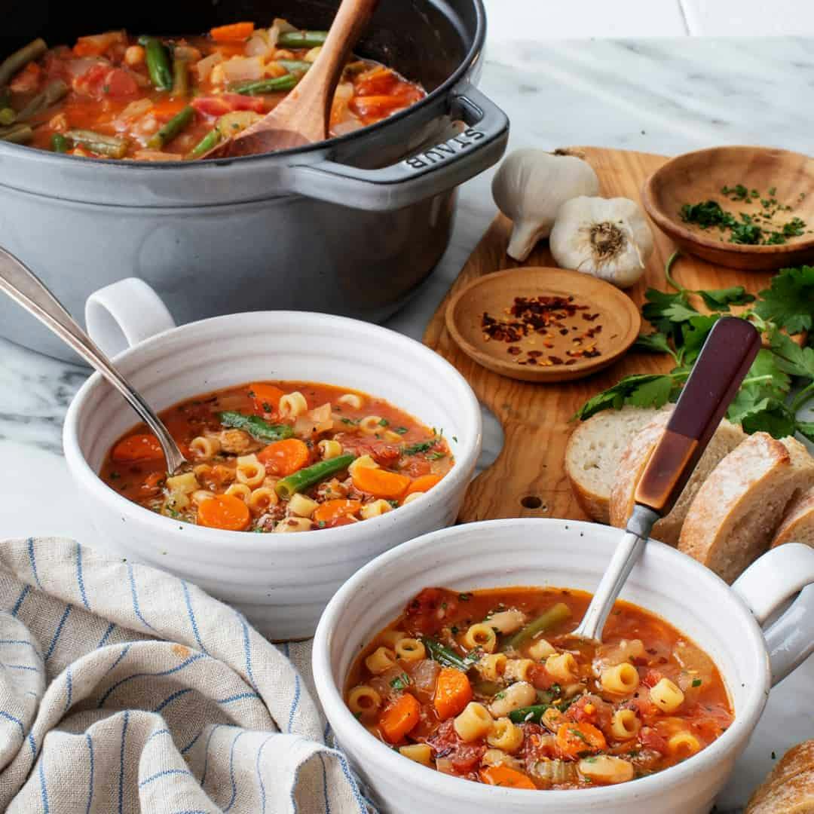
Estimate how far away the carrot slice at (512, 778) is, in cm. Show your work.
Edges: (481, 776), (535, 784)
True size ~ 7.3 cm
Size in pixels = sqrt((535 - 481)**2 + (784 - 776)**2) = 55 px
Focal length ~ 1250 px
Distance = focal length * true size / size in pixels = 1250 * 7.3 / 55 = 165.9 cm
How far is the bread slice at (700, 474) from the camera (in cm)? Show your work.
Edges: (728, 420), (653, 537)
True size ~ 26.0 cm
Size in pixels = sqrt((728 - 653)**2 + (537 - 420)**2) = 139 px
Distance = focal length * true size / size in pixels = 1250 * 26.0 / 139 = 233.8 cm
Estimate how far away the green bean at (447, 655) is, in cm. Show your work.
Edges: (421, 640), (472, 666)
True size ~ 8.6 cm
Size in pixels = sqrt((472 - 421)**2 + (666 - 640)**2) = 57 px
Distance = focal length * true size / size in pixels = 1250 * 8.6 / 57 = 188.6 cm
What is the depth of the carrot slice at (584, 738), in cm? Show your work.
Edges: (555, 740), (606, 740)
True size ~ 7.0 cm
Size in pixels = 606 - 555 = 51 px
Distance = focal length * true size / size in pixels = 1250 * 7.0 / 51 = 171.6 cm
